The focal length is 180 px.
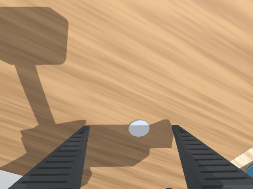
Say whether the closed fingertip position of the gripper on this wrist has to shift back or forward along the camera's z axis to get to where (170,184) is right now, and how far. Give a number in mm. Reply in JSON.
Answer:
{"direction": "forward", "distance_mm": 70}

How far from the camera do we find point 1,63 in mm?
147

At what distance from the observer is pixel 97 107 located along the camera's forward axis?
0.563ft

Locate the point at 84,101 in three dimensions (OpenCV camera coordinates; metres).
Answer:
(-0.040, 0.007, 0.168)

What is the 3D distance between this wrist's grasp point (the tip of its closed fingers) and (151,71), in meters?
0.055

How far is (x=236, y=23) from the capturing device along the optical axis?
0.136 metres

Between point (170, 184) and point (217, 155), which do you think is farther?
point (170, 184)

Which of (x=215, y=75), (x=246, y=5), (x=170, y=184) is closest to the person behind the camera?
(x=246, y=5)

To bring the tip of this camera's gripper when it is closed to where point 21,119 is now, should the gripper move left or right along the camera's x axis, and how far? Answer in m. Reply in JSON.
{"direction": "left", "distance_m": 0.108}

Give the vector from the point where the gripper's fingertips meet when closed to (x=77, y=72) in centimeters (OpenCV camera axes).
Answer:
(-4.7, -4.9, -1.3)

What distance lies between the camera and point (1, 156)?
202 mm

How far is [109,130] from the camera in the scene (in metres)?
0.186

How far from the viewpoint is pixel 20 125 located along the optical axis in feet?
0.592

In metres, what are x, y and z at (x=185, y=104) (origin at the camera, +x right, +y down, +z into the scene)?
(0.057, 0.010, 0.172)

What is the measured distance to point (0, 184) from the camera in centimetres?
147.8

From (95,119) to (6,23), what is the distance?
10.8 cm

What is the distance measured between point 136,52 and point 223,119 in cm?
11.5

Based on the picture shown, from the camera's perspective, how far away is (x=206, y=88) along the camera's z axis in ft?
0.538

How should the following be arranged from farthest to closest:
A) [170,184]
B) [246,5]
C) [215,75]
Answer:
[170,184] → [215,75] → [246,5]

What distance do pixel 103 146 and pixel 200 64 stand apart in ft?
0.427

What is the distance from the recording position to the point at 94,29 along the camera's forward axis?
5.35 inches

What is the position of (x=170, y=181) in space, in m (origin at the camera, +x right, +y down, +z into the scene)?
(0.058, 0.114, 0.233)

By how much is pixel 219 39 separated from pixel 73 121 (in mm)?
151

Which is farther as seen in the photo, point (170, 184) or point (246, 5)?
point (170, 184)

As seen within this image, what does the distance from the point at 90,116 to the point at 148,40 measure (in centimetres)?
9.1

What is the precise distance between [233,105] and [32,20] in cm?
19.1
